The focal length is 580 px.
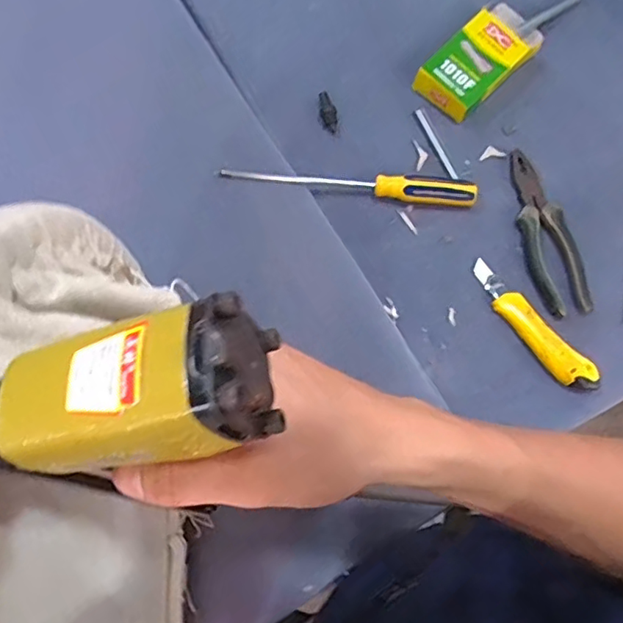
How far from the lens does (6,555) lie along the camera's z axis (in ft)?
0.931

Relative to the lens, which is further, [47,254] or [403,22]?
[403,22]

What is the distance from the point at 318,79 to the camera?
72.5cm

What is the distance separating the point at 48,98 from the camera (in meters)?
0.702

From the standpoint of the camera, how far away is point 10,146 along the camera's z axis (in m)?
0.682

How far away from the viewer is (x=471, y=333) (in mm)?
634

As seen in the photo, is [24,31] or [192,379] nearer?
[192,379]

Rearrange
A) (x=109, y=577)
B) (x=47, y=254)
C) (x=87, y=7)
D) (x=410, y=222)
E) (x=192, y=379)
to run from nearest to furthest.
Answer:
(x=192, y=379)
(x=47, y=254)
(x=109, y=577)
(x=410, y=222)
(x=87, y=7)

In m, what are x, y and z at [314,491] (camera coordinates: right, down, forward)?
(0.001, 0.073, 0.232)

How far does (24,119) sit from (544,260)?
2.078ft

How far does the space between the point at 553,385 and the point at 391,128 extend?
34.9cm

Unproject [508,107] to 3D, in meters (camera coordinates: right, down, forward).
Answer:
(0.236, -0.245, 0.693)

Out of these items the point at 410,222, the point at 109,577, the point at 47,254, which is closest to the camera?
the point at 47,254

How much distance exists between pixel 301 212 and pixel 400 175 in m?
0.122

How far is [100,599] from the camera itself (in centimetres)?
39.0

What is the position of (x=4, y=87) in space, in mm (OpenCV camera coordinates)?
(-378, -275, 709)

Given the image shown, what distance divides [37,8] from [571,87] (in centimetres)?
68.5

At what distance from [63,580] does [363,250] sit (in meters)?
0.436

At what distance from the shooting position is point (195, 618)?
0.534m

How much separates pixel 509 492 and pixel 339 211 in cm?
43.7

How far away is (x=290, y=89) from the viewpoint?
2.356 feet

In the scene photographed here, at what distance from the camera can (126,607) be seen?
0.435 metres
